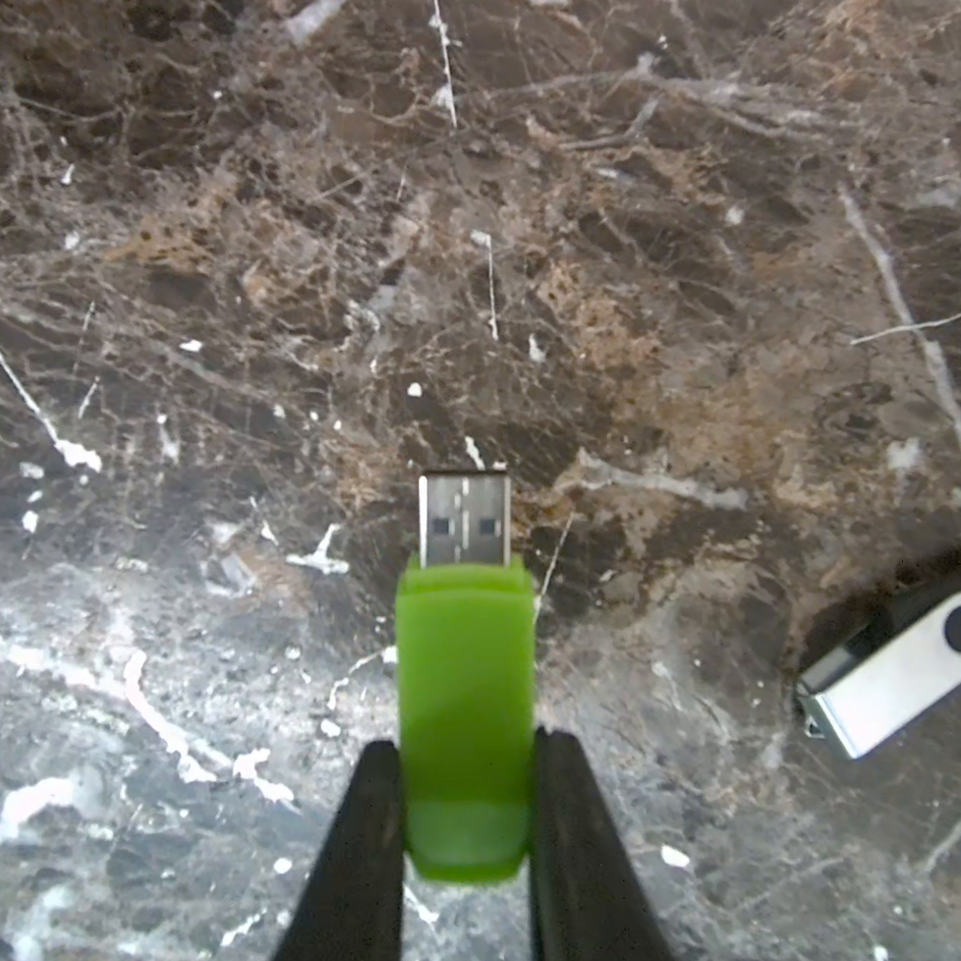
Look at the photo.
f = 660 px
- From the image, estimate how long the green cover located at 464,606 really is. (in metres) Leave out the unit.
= 0.041
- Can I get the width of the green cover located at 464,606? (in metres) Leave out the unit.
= 0.018
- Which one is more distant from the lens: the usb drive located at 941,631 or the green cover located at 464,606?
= usb drive
